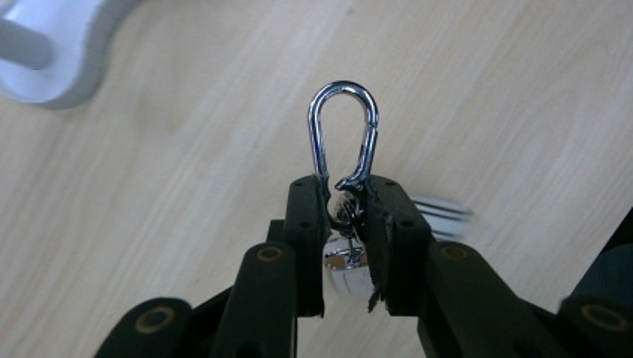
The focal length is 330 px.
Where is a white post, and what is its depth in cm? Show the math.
Pixel: (24, 44)
Opposite edges: (17, 64), (29, 28)
Apparent size = √((29 - 17)² + (64 - 28)²) = 38 px
Actual size ≈ 1.9 cm
Distance = focal length · actual size / apparent size = 330 · 1.9 / 38 = 16.5 cm
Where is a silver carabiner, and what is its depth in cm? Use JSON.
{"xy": [353, 182], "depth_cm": 11.8}
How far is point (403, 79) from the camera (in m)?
0.179
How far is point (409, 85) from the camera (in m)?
0.179
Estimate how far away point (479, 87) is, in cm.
17.7
